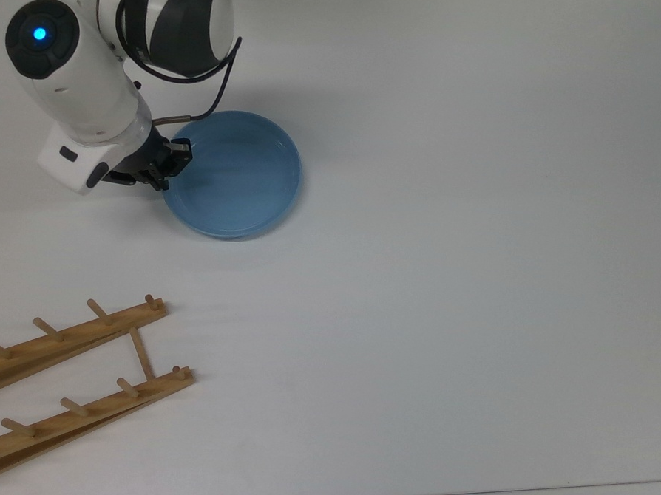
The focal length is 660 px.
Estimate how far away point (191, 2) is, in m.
0.609
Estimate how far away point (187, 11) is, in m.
0.610
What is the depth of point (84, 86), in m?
0.598
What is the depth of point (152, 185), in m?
0.903
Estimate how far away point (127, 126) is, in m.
0.688
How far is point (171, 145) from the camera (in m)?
0.820
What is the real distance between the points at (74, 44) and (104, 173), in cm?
17.6
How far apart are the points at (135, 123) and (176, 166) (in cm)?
15.4
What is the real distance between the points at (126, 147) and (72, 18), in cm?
16.7
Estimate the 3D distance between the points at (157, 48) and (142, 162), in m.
0.176
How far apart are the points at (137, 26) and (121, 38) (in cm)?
2.5
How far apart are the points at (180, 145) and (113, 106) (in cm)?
18.3
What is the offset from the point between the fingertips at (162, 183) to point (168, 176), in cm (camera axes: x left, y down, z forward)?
-1.3, -0.8, -1.7
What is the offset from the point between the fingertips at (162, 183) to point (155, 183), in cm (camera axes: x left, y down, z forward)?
0.2, 0.2, -2.8
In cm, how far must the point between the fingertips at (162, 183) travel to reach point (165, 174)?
4.4
